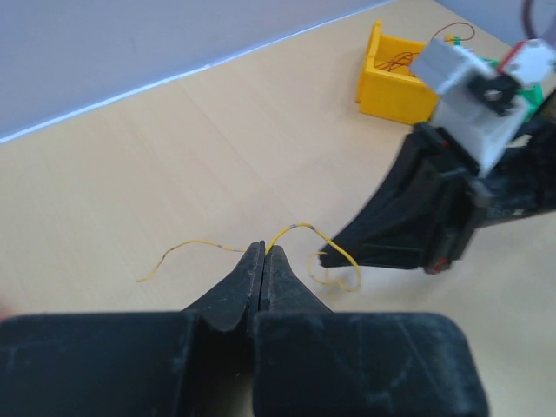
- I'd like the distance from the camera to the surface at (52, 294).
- approximately 342 mm
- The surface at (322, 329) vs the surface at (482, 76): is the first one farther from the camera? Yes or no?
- no
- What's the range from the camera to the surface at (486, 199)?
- approximately 201 mm
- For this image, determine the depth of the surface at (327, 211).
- approximately 421 mm
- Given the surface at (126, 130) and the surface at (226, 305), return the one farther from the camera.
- the surface at (126, 130)
